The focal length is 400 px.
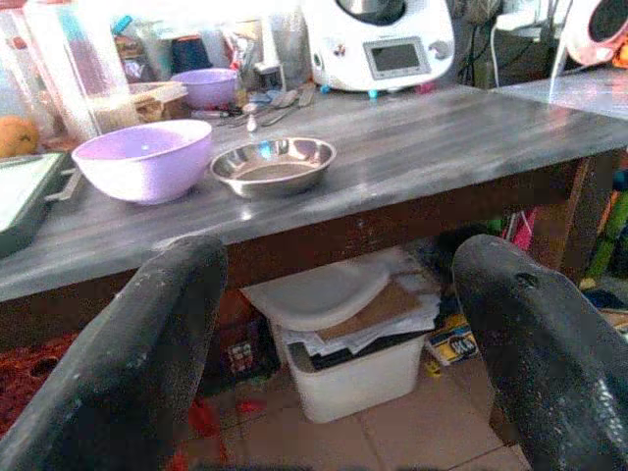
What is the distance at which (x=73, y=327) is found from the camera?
37.4 cm

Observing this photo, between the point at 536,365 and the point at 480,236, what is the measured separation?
0.04 m

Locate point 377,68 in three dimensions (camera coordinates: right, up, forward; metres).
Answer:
(0.119, 0.328, 0.755)

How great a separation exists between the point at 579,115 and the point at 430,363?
0.74 meters

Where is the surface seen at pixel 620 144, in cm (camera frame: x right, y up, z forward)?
(37.3, 11.5, 47.5)

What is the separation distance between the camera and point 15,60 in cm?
59.4

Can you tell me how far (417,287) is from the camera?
95.1cm

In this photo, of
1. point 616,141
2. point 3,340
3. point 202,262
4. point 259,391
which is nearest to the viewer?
point 202,262

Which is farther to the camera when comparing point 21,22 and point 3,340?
point 21,22

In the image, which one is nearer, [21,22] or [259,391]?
[21,22]

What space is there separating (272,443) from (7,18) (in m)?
0.95

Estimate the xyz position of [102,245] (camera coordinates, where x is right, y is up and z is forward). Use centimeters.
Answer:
(-20.2, -0.7, 37.5)

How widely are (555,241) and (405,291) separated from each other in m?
0.40

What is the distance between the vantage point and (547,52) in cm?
83.7

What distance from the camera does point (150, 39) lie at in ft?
2.78

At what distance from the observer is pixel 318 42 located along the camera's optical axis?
75.3cm

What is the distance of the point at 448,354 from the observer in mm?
1005

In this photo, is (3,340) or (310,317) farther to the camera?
(310,317)

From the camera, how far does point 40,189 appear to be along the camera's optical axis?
0.46m

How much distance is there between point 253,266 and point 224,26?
0.69 m

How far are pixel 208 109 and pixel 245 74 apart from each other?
17.5cm

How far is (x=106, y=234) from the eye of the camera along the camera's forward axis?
1.297 feet

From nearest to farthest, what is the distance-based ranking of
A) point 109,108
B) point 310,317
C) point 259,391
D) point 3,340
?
point 3,340 → point 109,108 → point 310,317 → point 259,391
